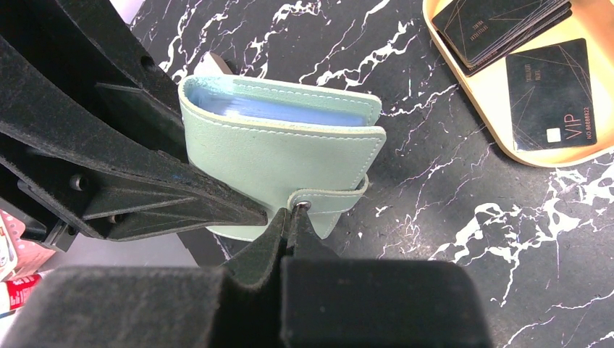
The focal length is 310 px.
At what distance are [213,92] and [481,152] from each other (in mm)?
257

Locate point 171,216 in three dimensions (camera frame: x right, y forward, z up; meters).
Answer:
(-0.068, 0.157, -0.020)

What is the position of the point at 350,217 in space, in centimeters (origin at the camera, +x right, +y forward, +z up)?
(4.6, 34.3, -4.4)

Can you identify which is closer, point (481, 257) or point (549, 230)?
point (549, 230)

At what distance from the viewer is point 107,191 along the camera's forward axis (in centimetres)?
13.8

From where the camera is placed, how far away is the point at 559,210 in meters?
0.257

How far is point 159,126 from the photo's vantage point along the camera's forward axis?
0.137 metres

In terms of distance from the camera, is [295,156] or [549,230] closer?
[295,156]

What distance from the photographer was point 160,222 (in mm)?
156

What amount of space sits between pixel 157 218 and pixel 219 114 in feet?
0.245

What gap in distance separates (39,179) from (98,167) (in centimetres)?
2.3

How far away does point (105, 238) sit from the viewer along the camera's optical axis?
0.149 metres

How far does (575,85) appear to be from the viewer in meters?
0.247

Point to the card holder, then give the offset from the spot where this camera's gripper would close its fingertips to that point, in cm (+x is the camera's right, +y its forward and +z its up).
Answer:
(289,156), offset (0.1, -3.0, 2.6)

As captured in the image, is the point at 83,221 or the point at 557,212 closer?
the point at 83,221

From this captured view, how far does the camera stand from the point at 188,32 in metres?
0.464

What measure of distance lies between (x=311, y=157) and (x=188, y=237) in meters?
0.396

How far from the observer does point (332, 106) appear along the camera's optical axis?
12.1 centimetres
